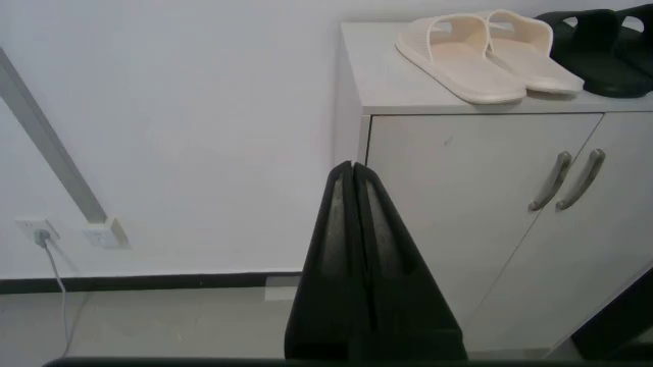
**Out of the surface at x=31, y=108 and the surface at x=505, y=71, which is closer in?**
The surface at x=505, y=71.

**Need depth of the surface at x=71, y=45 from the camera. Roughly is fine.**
Roughly 47 cm.

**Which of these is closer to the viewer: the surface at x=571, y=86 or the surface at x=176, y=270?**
The surface at x=571, y=86.

